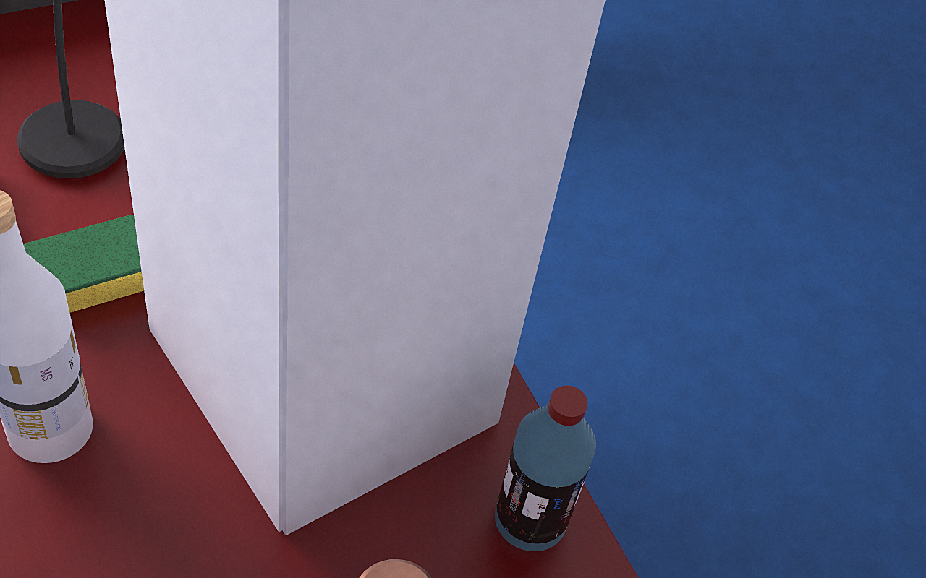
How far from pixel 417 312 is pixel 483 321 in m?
0.09

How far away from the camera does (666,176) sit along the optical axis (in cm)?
268.8

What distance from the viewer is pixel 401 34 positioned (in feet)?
2.31

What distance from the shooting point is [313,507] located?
3.539 ft

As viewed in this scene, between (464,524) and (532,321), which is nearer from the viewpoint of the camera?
(464,524)

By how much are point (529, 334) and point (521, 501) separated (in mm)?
1327

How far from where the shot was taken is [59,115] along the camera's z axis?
1.35 metres

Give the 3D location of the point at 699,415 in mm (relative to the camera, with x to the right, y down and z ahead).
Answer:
(441, 237, 2294)

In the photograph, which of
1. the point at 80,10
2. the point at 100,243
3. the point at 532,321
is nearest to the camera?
the point at 100,243

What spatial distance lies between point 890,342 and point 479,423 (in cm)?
154.9

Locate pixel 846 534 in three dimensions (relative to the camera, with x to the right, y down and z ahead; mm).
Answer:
(676, 434, 2169)

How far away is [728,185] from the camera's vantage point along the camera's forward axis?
2693mm

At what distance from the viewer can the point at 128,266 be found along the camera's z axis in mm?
1208

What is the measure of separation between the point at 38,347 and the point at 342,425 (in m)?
0.25

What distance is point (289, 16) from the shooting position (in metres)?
0.64

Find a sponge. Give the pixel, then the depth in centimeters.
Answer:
(92, 261), 120.6 centimeters

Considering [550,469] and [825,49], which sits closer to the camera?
[550,469]

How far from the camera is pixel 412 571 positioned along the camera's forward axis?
946mm
